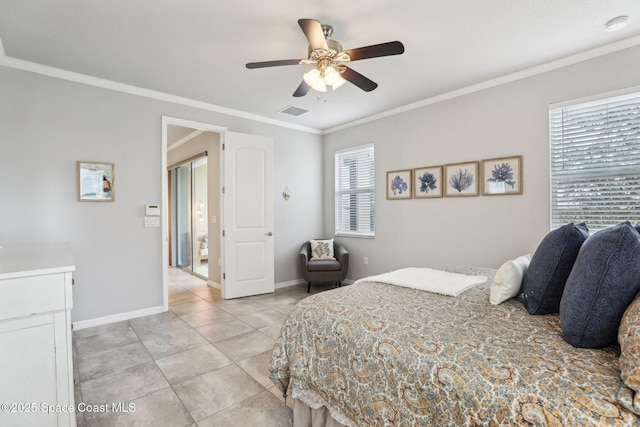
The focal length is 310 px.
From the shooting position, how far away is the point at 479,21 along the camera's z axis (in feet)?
7.72

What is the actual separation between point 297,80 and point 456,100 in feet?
6.22

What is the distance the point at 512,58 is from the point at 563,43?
38cm

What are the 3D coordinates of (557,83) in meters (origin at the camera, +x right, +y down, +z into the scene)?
(2.27, -1.24, 2.98)

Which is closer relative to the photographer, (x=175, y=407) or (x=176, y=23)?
(x=175, y=407)

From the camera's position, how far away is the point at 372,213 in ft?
15.7

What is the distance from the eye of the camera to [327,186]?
5.48m

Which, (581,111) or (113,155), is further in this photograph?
(113,155)

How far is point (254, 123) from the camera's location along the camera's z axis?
470cm

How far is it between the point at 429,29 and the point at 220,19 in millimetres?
1606

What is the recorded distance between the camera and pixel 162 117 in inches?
150

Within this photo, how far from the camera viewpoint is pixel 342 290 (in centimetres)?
204

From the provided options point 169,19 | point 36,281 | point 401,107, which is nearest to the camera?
point 36,281

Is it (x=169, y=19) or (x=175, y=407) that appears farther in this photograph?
(x=169, y=19)

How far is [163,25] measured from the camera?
2.40 m

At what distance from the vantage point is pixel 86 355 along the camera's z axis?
2.66 meters

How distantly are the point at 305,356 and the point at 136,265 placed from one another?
286 centimetres

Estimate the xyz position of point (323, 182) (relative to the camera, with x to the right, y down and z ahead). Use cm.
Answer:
(6, -55, 555)

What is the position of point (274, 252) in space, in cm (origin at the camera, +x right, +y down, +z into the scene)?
(-71, 61, 488)

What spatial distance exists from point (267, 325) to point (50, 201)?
2514 mm

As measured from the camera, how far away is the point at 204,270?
5980 millimetres

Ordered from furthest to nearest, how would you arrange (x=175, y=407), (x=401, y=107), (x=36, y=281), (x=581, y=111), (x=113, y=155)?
(x=401, y=107) → (x=113, y=155) → (x=581, y=111) → (x=175, y=407) → (x=36, y=281)

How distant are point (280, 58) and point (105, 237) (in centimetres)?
268
